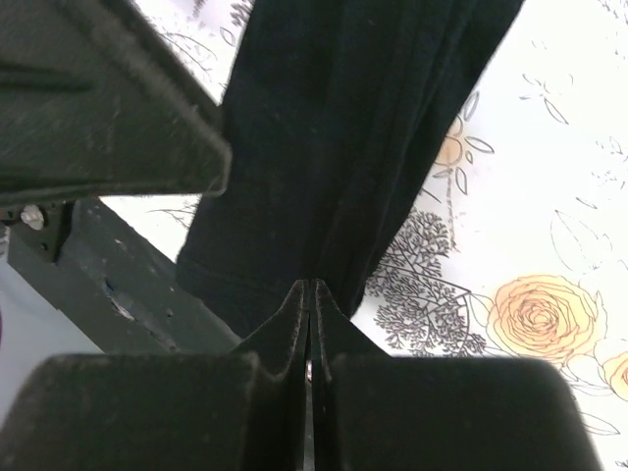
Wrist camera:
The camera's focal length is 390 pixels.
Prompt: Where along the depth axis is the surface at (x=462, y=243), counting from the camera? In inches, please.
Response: Approx. 6.2 inches

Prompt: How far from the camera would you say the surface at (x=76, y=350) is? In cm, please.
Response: Approx. 31.5 centimeters

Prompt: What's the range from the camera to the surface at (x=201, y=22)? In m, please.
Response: Approx. 0.176 meters

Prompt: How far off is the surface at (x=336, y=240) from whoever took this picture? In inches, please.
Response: Approx. 6.3 inches

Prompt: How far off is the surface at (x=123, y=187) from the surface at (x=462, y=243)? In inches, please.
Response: Approx. 5.0 inches

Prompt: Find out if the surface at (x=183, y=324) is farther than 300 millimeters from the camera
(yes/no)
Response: No

